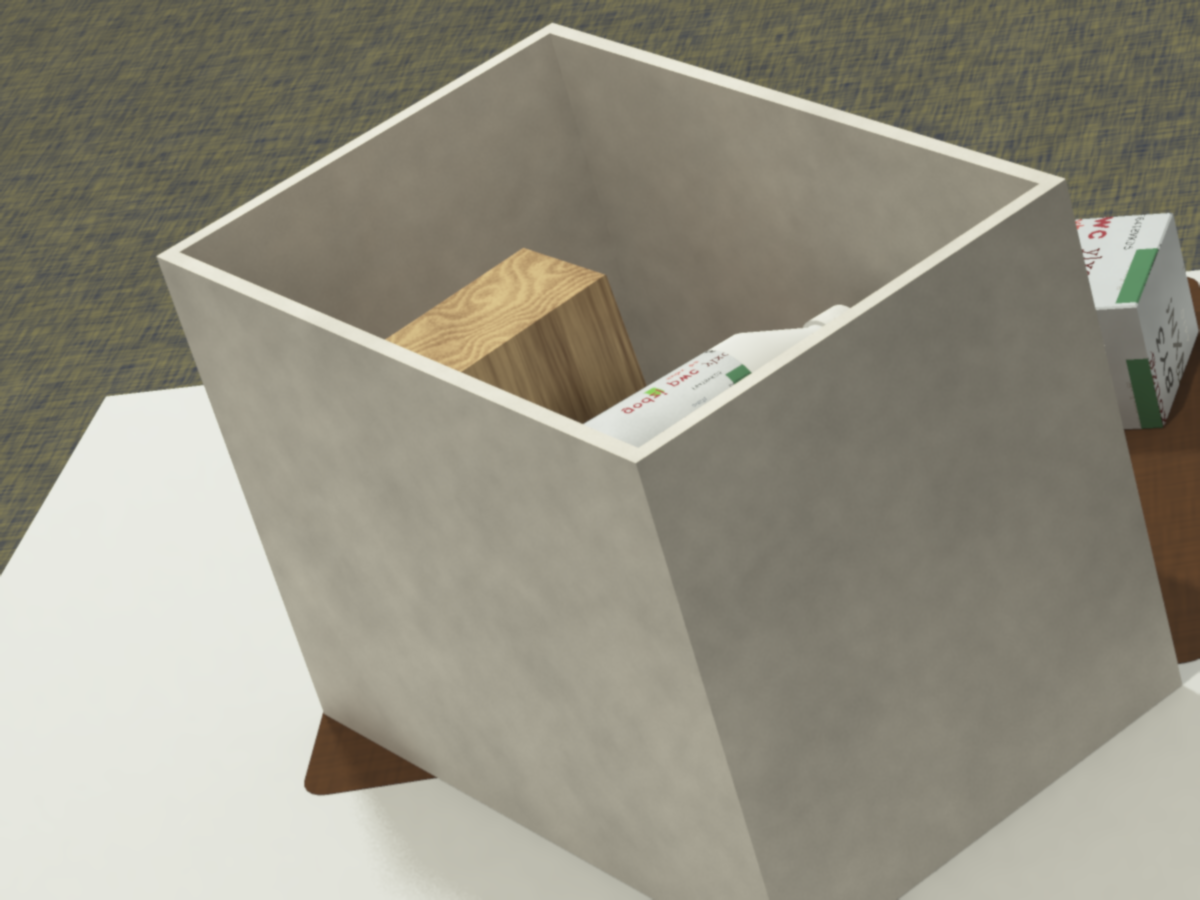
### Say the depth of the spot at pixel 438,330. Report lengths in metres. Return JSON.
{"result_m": 1.48}

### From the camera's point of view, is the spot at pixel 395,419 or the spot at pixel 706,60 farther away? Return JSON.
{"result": "spot at pixel 706,60"}

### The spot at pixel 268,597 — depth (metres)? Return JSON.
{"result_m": 1.73}

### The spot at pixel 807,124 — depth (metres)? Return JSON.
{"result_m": 1.49}

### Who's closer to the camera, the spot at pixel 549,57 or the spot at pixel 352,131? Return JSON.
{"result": "spot at pixel 549,57"}

